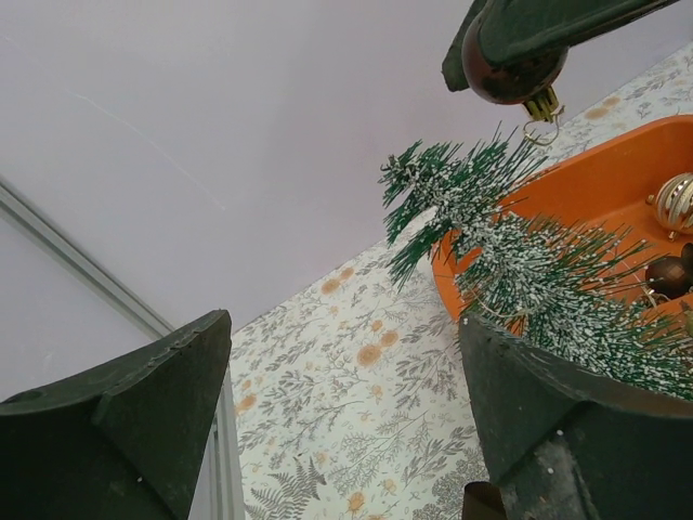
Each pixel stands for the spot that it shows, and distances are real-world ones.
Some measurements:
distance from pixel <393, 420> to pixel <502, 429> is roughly 48 cm
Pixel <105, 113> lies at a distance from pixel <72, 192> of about 13 cm.
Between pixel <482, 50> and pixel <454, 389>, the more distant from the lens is pixel <454, 389>.
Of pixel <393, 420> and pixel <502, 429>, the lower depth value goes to pixel <502, 429>.
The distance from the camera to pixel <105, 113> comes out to 59 cm.
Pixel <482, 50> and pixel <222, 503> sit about 66 cm from each other.
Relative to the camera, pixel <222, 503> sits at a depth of 60 cm.
